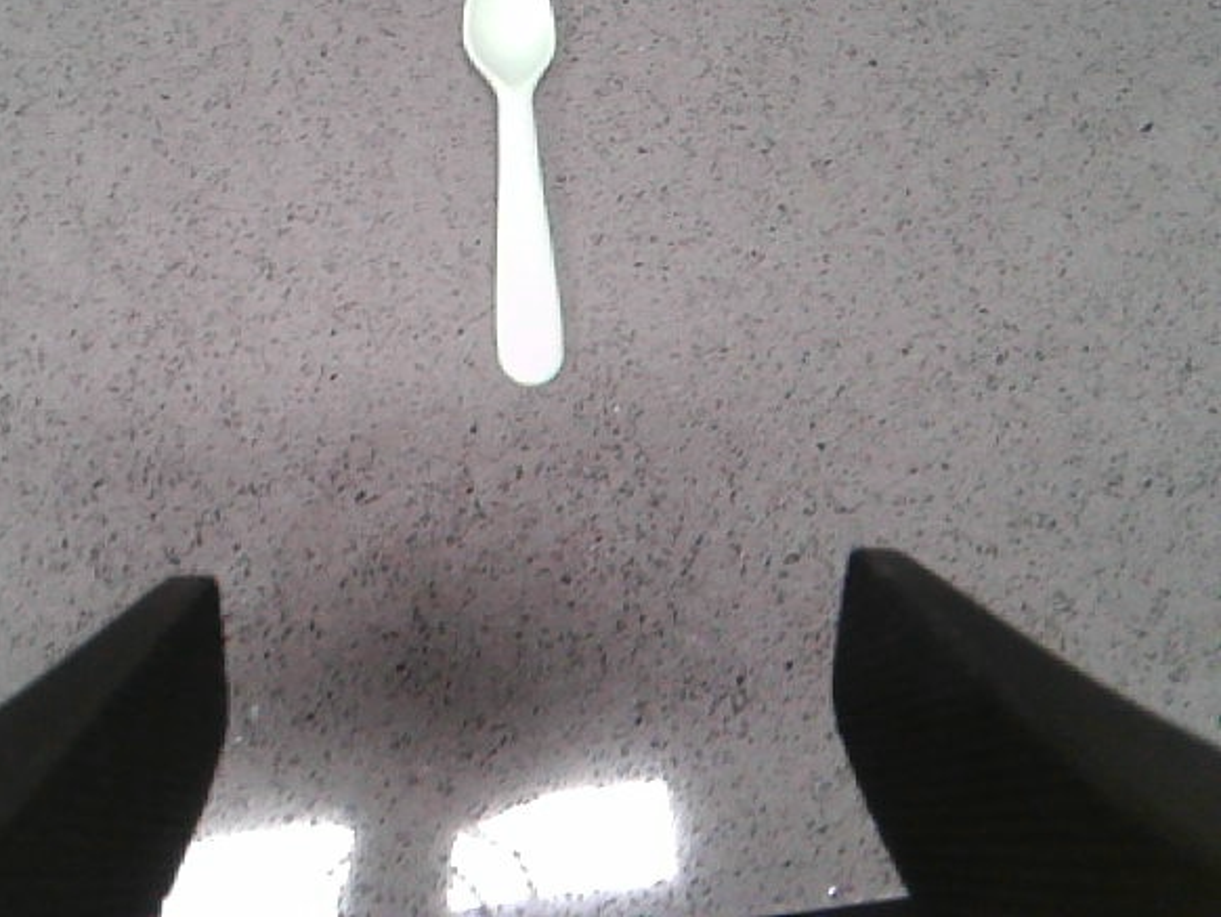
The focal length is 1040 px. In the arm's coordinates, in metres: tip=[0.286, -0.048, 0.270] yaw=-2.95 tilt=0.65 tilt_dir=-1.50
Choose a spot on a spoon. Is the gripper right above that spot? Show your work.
Spoon: at (517, 160)
Spot straight below the gripper: (448, 639)
Gap right in the image ≈ 0.018 m
Gap up in the image ≈ 0.154 m
Image right, in the arm's axes = (cos(yaw), sin(yaw)) = (cos(-2.95), sin(-2.95)) = (-0.982, -0.190)
Image up, in the arm's axes = (-sin(yaw), cos(yaw)) = (0.190, -0.982)
Move = gap right × image right + gap up × image up = 0.018 × (-0.982, -0.190) + 0.154 × (0.190, -0.982) = (0.012, -0.155) m
Target = tip + move = (0.286, -0.048) + (0.012, -0.155) = (0.298, -0.203) m
Length of the move = √(0.012² + (-0.155)²) = 0.155 m
Lined up (within 0.02 m)? 0.155 ≥ 0.02, so no
